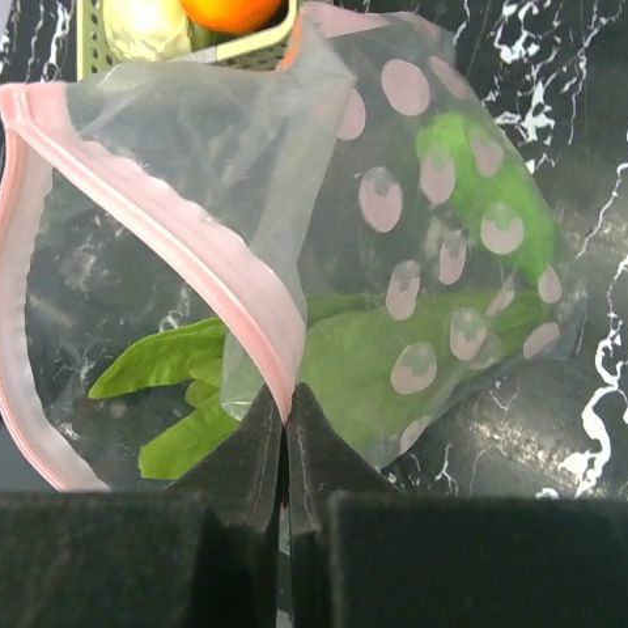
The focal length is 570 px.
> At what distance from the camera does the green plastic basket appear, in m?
0.395 m
